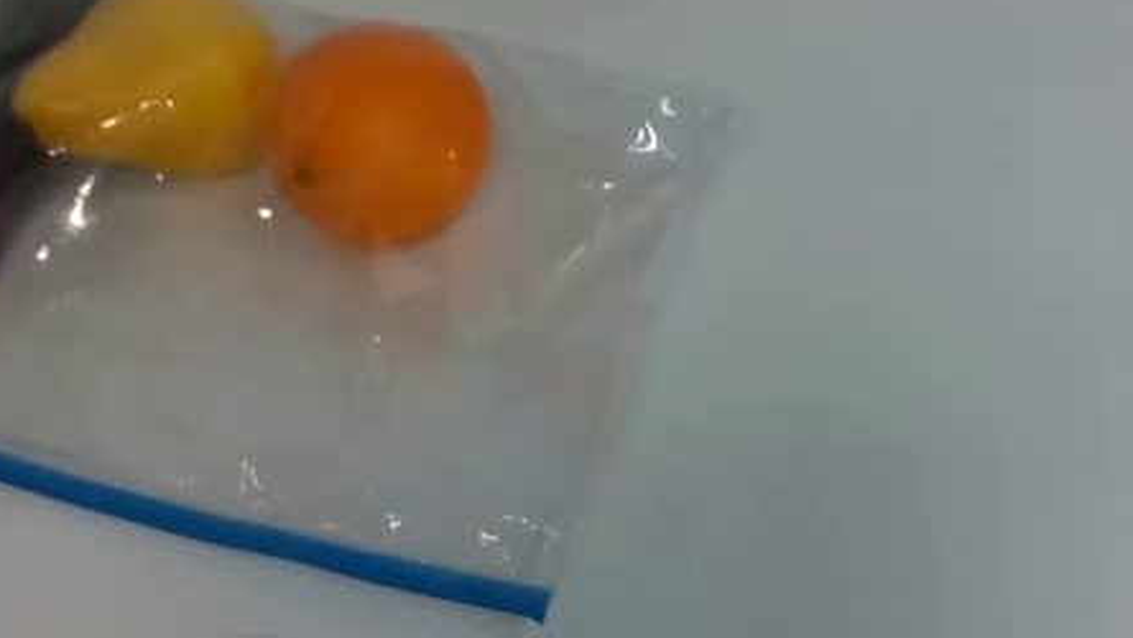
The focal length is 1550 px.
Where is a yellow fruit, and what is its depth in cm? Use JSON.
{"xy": [154, 85], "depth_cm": 51.5}
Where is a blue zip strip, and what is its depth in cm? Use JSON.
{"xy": [427, 580], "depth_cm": 44.0}
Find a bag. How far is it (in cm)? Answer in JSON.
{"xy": [279, 281], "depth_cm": 52.6}
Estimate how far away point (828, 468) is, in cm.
48.4
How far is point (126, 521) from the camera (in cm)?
46.4
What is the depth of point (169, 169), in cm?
53.6
